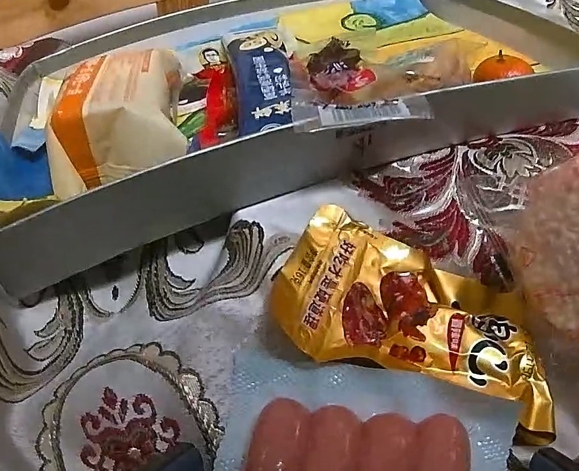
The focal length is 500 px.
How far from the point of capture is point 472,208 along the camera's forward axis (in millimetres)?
208

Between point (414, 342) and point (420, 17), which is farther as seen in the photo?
point (420, 17)

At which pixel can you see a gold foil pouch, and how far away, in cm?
(400, 311), 16.3 cm

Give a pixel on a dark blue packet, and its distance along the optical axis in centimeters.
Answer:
(260, 82), 25.2 centimeters

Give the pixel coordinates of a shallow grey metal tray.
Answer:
(239,183)

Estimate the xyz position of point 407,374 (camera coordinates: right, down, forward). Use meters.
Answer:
(0.035, 0.042, 0.146)

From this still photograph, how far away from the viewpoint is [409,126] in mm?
216

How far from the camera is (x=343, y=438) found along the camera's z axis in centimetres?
13.0

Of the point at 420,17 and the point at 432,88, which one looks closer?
the point at 432,88

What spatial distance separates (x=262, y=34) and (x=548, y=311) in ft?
0.79

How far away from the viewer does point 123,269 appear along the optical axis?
8.77 inches

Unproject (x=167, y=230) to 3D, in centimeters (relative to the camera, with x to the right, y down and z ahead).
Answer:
(-5.1, -0.3, 20.7)

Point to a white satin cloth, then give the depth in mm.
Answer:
[22,339], 186 mm

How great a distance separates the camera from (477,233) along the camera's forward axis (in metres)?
0.20

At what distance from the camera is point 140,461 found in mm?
131

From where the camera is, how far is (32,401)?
0.15 metres

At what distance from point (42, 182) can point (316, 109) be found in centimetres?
15.2

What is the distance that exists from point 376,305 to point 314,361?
30mm

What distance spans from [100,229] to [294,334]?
0.309ft

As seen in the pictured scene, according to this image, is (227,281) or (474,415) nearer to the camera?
(474,415)

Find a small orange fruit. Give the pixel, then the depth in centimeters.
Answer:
(503, 66), 24.1 centimeters

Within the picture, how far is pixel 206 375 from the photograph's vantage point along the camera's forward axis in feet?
0.49
